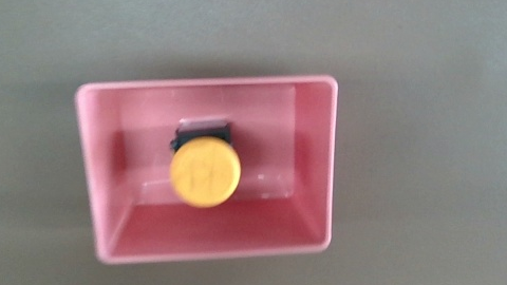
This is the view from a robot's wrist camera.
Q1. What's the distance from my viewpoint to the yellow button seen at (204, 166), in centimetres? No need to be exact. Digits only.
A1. 22

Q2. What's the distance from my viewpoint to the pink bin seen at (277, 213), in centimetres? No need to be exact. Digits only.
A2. 30

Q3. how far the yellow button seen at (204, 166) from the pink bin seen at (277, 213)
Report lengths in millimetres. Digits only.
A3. 95

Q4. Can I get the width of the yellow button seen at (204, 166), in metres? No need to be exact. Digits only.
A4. 0.04

